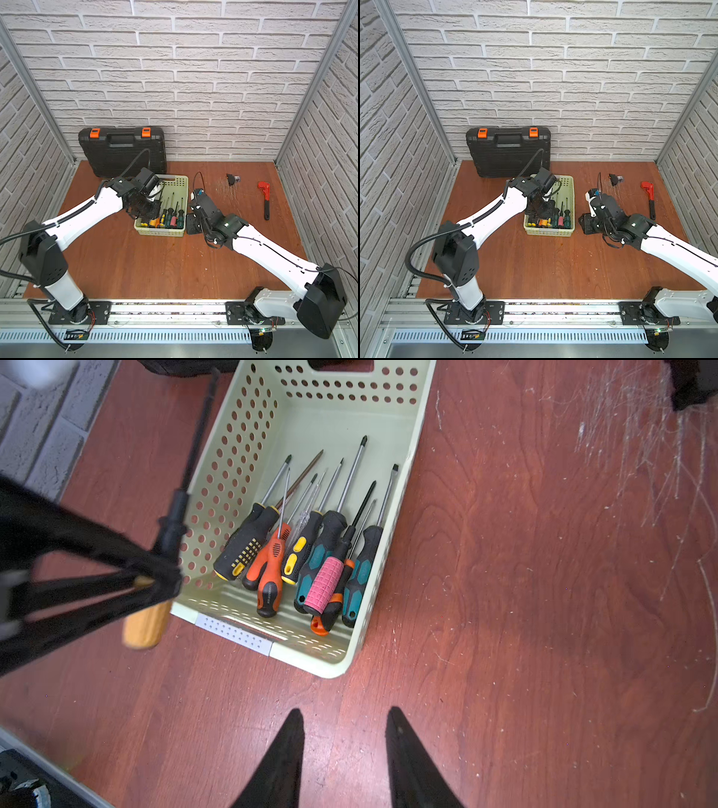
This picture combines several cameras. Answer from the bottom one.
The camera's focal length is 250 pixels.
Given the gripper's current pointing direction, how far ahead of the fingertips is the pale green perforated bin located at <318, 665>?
8.0 centimetres
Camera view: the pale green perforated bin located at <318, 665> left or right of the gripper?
left
